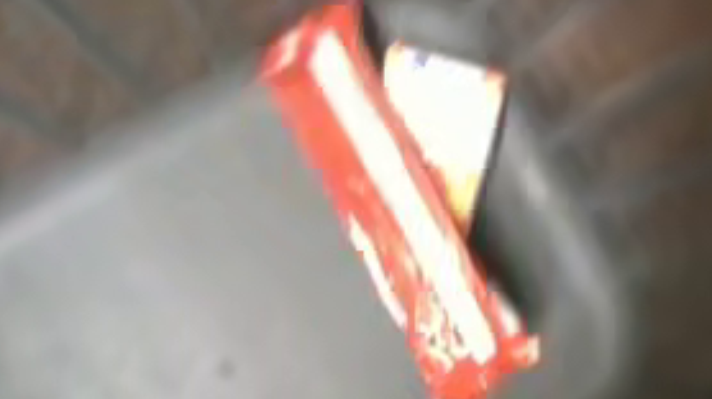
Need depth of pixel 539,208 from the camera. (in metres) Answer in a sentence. In this image, the depth of pixel 539,208 is roughly 0.39 m.
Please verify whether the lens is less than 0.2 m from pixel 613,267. Nope
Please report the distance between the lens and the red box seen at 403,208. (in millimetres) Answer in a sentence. Seen from the camera, the red box seen at 403,208 lies at a depth of 366 mm.
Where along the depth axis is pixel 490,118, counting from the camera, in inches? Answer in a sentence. The z-distance from the camera to pixel 490,118 is 15 in.
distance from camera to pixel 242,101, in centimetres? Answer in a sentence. Relative to the camera, pixel 242,101 sits at a depth of 39 cm.
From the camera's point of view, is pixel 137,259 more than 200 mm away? Yep
